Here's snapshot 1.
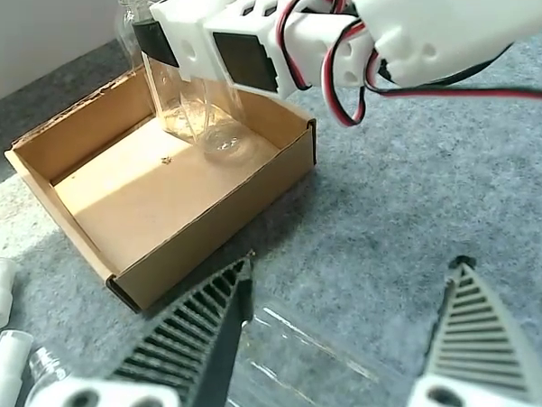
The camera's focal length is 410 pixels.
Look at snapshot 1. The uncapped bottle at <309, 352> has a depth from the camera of 0.209 m.
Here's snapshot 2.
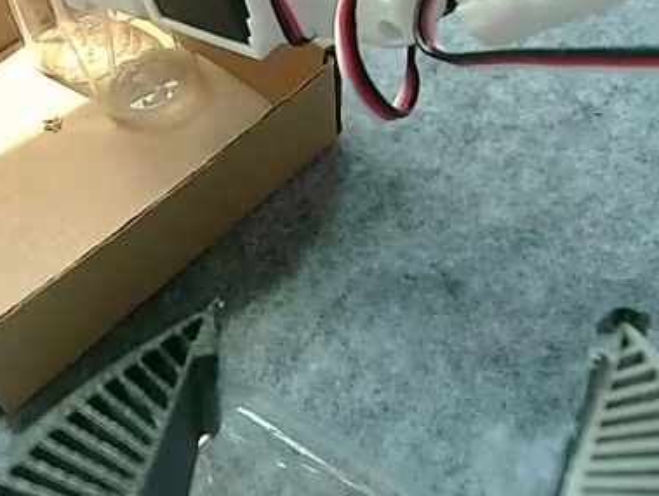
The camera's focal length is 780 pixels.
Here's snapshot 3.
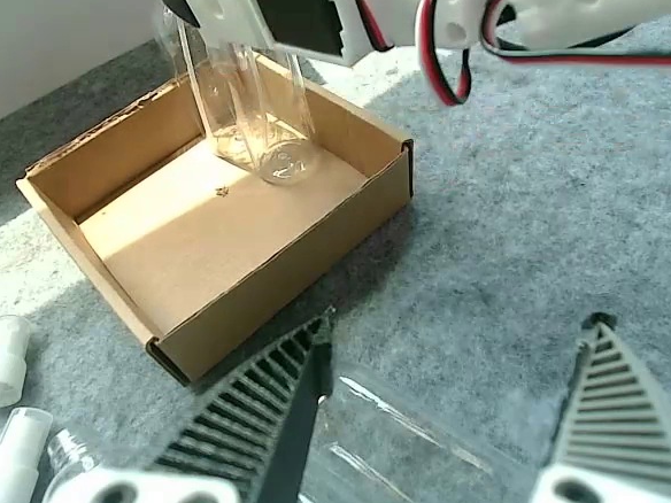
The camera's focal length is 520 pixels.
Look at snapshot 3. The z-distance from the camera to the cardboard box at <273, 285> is 0.234 m.
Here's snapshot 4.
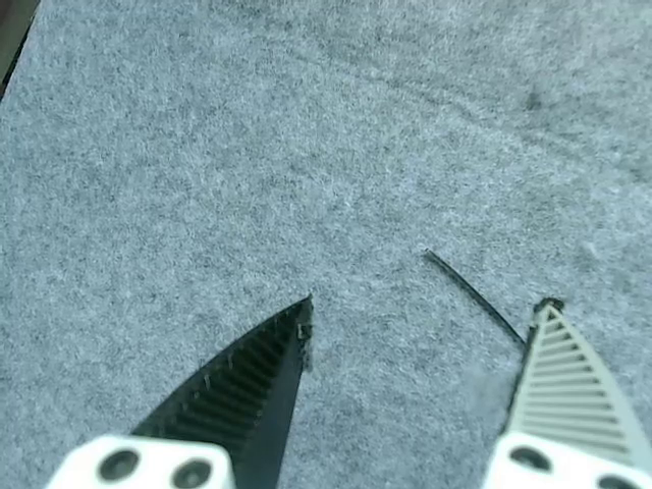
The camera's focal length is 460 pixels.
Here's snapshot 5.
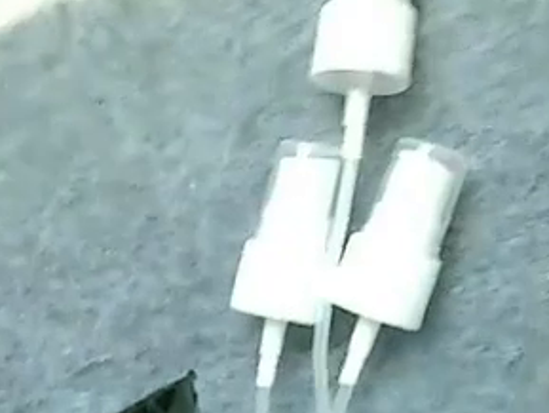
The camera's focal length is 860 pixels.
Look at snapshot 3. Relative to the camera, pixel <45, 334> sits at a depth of 0.272 m.
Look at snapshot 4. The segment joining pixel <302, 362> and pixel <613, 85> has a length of 0.144 m.
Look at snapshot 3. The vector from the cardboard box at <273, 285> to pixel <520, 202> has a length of 0.134 m.
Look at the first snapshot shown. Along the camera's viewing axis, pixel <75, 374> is 0.219 m out.
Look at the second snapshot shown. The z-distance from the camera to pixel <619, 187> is 0.262 m.
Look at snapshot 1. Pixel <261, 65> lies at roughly 0.168 m from the camera.
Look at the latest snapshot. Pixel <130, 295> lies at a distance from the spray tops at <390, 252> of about 0.073 m.
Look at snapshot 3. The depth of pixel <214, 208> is 0.303 m.
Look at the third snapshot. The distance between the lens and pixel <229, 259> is 0.278 m.
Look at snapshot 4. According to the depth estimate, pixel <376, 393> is 0.183 m from the camera.
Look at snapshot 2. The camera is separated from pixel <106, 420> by 0.104 m.
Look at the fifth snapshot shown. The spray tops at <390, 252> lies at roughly 0.195 m from the camera.
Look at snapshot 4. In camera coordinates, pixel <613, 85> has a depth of 0.162 m.
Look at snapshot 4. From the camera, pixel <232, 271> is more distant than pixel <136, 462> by 0.132 m.
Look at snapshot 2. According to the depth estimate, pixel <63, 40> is 0.316 m from the camera.
